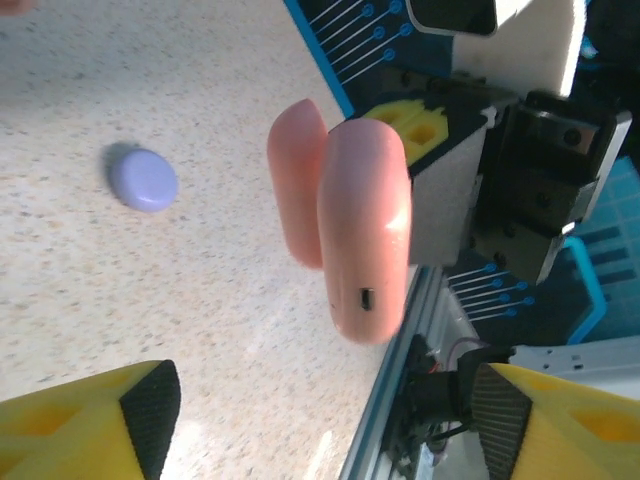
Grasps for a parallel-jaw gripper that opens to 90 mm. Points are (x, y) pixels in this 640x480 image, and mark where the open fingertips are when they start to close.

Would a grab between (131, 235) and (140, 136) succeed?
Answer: Yes

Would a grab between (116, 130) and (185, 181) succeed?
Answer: No

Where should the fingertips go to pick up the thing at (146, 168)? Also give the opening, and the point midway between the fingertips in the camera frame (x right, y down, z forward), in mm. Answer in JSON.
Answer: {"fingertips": [[107, 147], [171, 221]], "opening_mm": 70, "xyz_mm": [-137, -41, 297]}

